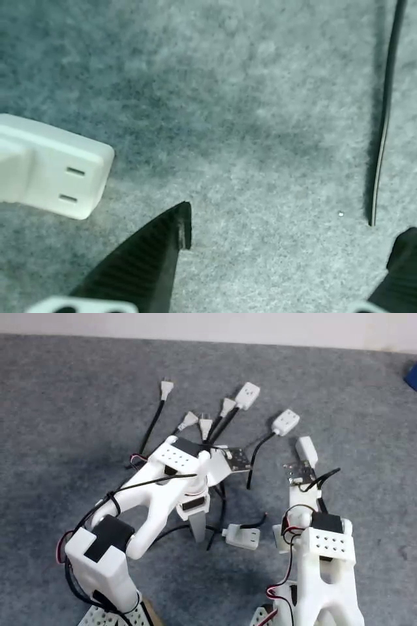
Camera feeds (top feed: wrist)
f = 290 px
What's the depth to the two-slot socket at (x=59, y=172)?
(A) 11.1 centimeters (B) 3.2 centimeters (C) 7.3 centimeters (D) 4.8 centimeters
A
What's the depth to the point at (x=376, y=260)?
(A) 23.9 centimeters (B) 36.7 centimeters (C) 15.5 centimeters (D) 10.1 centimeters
C
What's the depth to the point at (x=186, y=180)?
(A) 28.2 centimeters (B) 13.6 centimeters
B
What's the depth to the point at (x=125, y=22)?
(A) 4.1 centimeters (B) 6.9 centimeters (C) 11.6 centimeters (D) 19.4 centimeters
C
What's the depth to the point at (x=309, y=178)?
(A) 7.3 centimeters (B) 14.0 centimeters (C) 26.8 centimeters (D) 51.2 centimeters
B
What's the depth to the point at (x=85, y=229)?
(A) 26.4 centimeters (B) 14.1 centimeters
B
